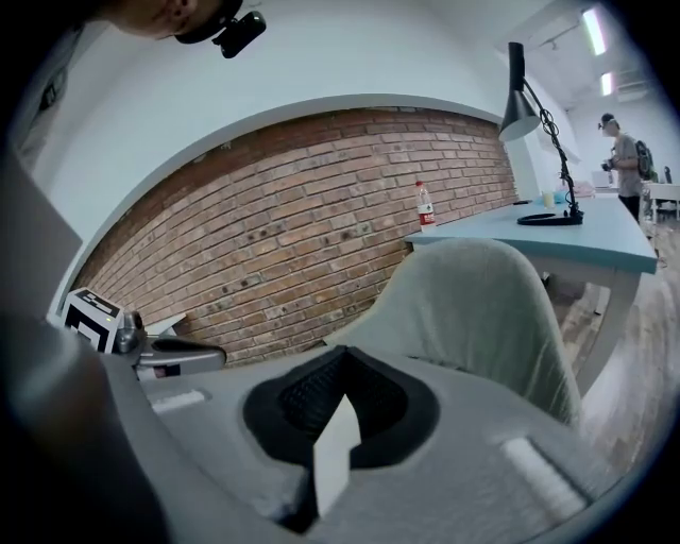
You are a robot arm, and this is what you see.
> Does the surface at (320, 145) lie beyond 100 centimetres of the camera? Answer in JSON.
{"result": false}
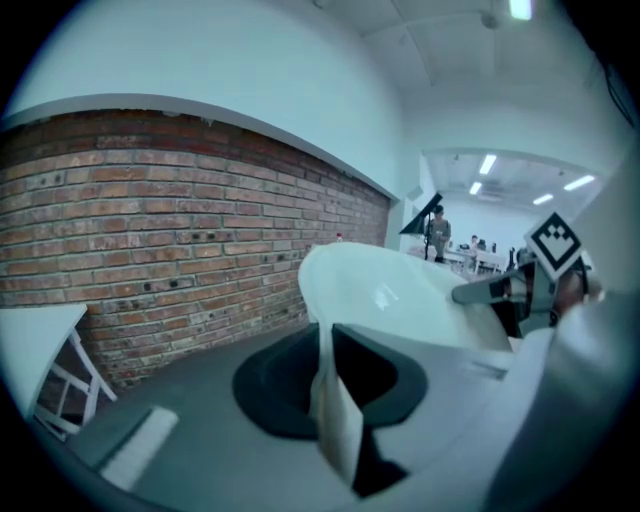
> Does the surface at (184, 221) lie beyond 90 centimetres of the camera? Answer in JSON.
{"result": false}
